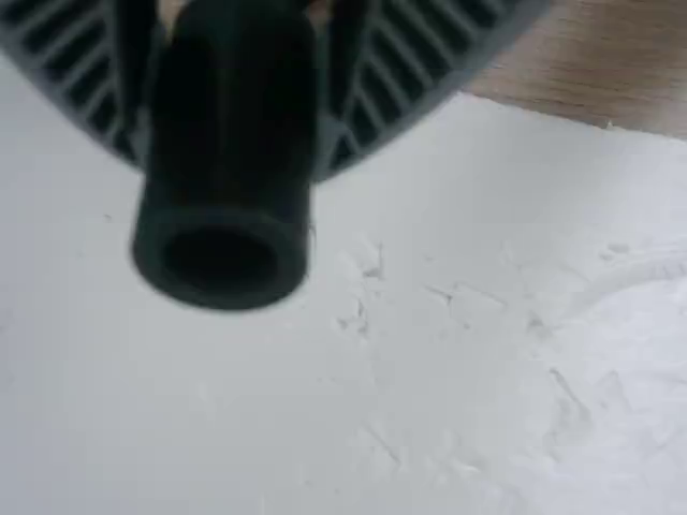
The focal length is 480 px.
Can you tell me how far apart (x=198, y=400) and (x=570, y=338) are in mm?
186

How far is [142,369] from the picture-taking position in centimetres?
24.2

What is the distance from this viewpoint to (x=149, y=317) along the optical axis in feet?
0.77

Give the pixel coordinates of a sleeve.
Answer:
[224, 216]

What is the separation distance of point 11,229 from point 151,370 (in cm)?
9.2

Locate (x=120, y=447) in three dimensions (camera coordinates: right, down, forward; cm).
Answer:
(-12.2, 9.9, 25.4)

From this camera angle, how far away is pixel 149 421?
0.819 ft

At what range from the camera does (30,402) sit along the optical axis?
24.7 cm

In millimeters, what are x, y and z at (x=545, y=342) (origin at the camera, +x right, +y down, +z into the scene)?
(92, 41, 234)

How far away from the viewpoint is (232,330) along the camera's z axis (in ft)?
0.78

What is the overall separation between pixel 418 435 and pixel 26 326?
201mm

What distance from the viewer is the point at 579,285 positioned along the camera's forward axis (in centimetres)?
22.6

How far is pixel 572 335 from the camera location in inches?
9.12

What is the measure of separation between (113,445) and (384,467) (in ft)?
0.47

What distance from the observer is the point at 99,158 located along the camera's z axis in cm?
21.5
